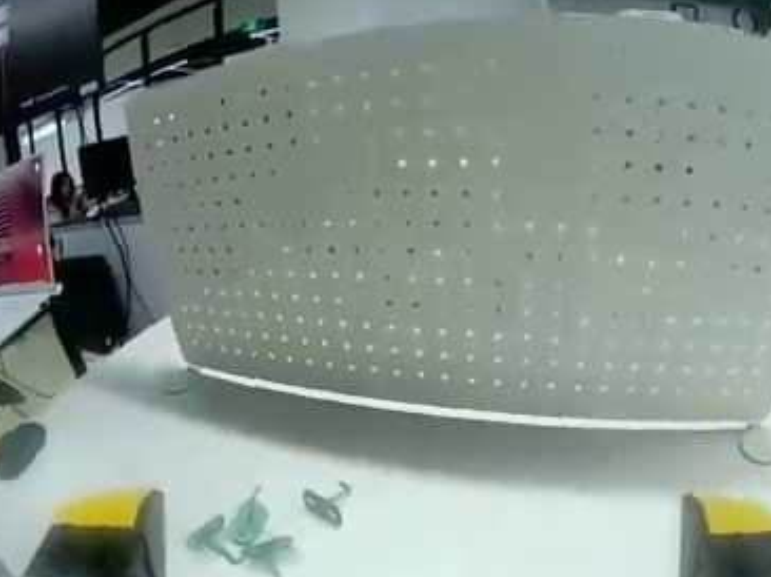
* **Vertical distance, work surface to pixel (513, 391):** 0.041 m.
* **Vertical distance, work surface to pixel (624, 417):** 0.016 m.
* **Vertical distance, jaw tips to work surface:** 0.201 m.
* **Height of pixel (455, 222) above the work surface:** 0.207 m.
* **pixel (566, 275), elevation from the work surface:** 0.164 m.
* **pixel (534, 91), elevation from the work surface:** 0.313 m.
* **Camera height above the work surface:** 0.302 m.
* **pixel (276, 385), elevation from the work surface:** 0.000 m.
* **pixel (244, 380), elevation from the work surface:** 0.000 m.
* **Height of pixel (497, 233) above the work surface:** 0.199 m.
